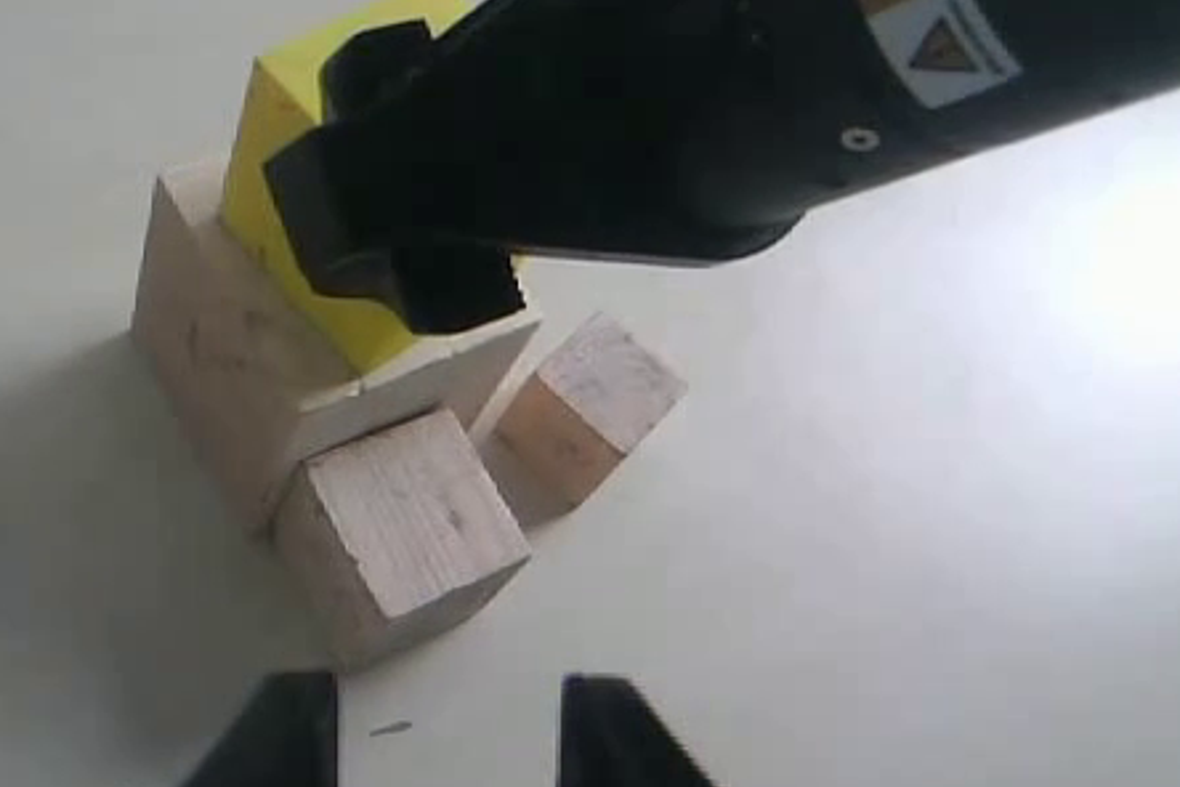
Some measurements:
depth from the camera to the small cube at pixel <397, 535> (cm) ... 35.6
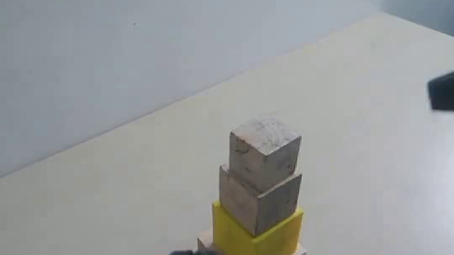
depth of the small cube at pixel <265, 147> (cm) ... 30.3
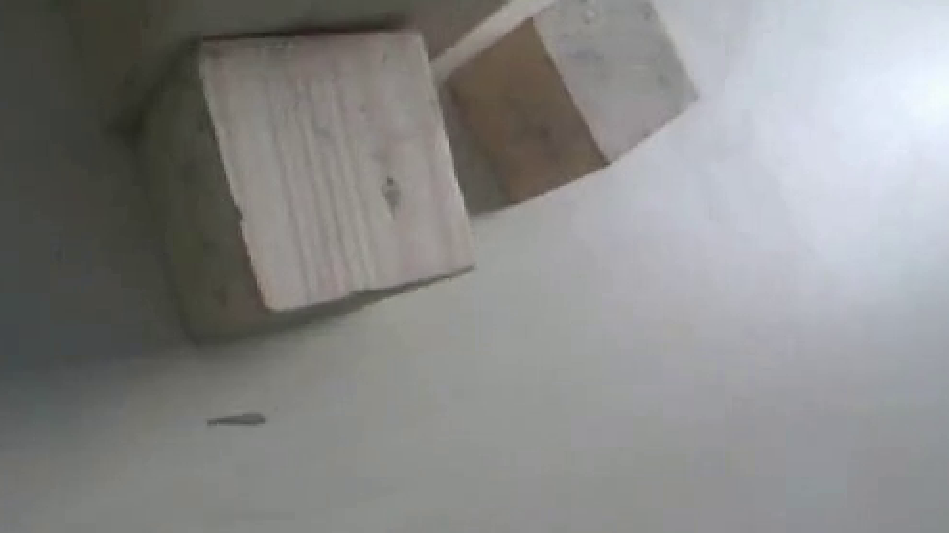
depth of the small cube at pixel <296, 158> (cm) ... 17.8
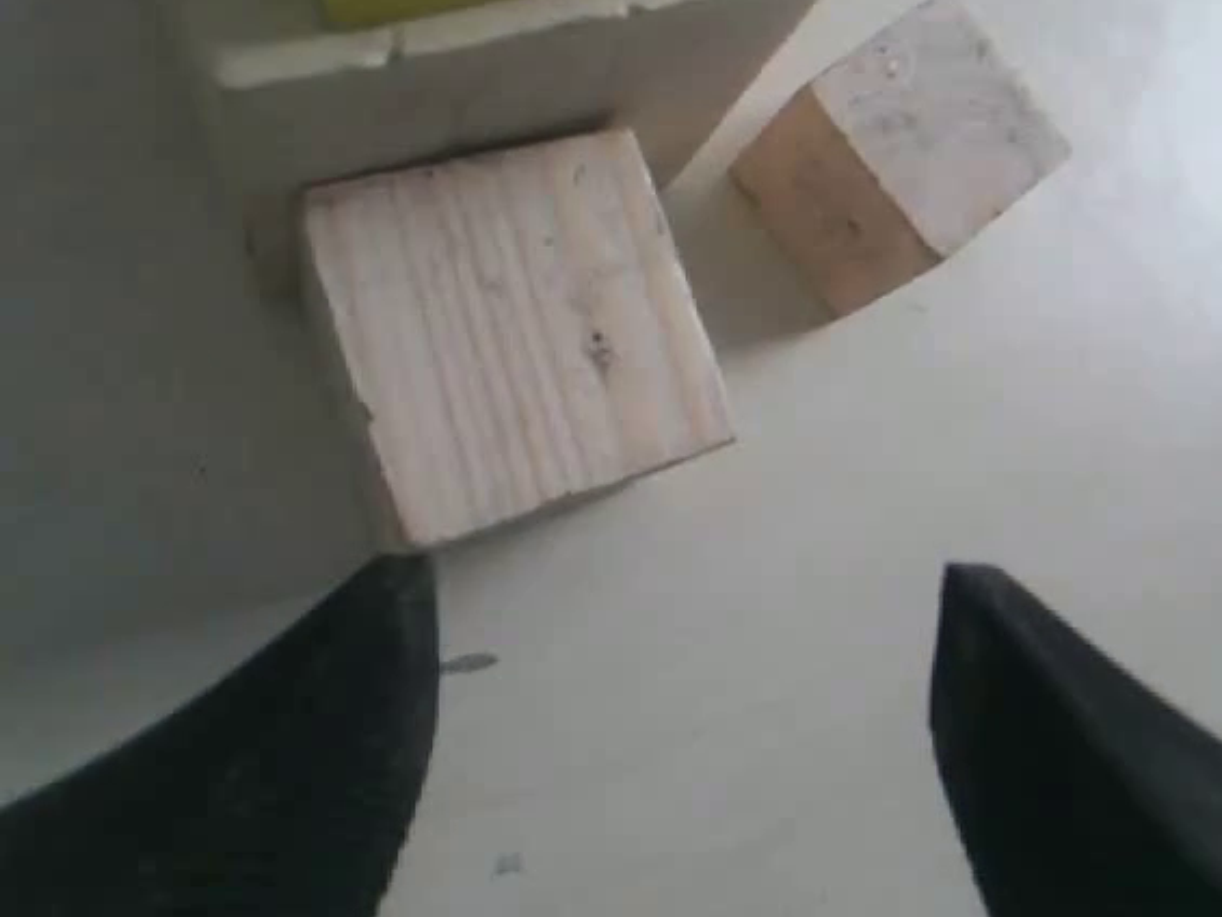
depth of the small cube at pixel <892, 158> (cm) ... 18.3
